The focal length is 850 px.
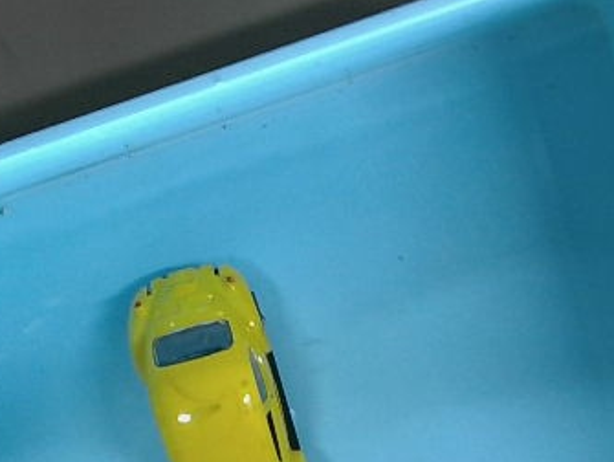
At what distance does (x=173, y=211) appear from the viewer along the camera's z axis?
1.029 ft

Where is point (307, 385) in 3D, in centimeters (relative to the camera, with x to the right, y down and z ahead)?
(0.0, 6.0, 32.7)

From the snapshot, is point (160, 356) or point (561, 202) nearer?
point (160, 356)

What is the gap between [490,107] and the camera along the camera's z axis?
0.318m

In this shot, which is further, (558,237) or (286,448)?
(558,237)

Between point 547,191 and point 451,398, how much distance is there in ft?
0.284

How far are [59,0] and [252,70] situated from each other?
10.9cm

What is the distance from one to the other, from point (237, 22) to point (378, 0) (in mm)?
52

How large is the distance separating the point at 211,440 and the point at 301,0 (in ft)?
0.522

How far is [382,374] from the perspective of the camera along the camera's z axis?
0.329 m

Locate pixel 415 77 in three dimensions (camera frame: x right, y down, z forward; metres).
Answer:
(0.039, -0.056, 0.314)

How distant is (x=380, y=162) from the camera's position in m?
0.318

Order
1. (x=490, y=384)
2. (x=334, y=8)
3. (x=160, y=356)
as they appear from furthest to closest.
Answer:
(x=490, y=384) > (x=334, y=8) > (x=160, y=356)

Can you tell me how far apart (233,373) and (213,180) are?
74mm

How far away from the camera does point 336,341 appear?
326 mm

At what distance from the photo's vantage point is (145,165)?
12.21 inches

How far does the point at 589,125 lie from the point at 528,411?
4.37 inches

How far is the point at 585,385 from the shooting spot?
1.101 feet

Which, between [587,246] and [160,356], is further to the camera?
[587,246]

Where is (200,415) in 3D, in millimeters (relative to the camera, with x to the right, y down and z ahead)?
(-36, 62, 284)

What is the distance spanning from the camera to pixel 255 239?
0.318 meters

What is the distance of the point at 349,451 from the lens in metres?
0.332

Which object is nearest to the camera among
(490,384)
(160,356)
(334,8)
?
(160,356)
